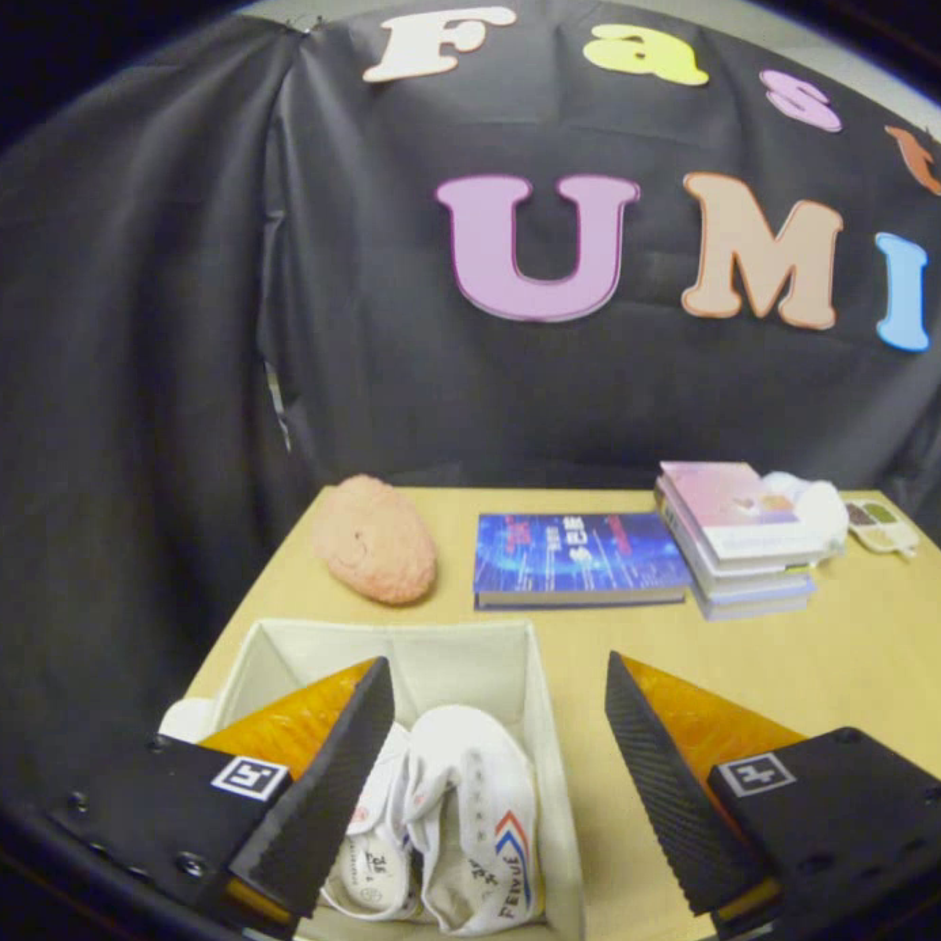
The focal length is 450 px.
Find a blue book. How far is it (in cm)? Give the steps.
Position in the image: (602, 558)
Opposite edges: (475, 562), (683, 558)
Apparent size = √((683 − 475)² + (562 − 558)²) = 208 px
Physical size ≈ 25.3 cm
Distance = focal length × physical size ÷ apparent size = 450 × 25.3 ÷ 208 = 54.7 cm
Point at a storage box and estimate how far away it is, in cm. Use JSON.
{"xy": [456, 663], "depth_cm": 28.5}
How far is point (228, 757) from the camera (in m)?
0.062
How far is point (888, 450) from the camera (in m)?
0.734
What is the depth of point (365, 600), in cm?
50.4
